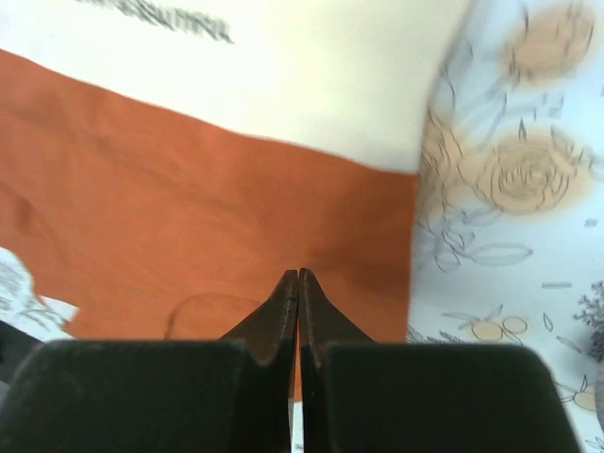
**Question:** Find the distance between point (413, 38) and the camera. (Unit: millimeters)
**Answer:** approximately 118 mm

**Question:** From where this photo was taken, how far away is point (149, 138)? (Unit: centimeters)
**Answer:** approximately 17.7 cm

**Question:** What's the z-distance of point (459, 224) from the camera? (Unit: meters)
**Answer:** approximately 0.138 m

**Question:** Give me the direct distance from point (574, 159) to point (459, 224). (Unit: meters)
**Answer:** approximately 0.041 m

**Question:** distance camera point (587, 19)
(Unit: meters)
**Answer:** approximately 0.100 m

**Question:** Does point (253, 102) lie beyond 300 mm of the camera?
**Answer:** no

